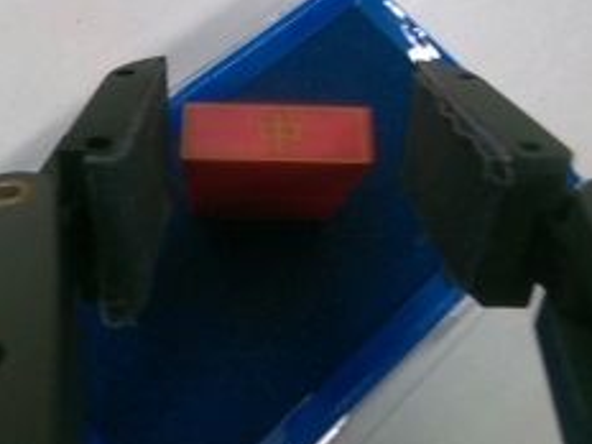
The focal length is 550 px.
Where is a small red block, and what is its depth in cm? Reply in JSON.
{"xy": [279, 156], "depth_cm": 9.0}
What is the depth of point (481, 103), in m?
0.09
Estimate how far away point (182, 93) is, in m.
0.14
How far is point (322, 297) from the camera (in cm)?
12.6
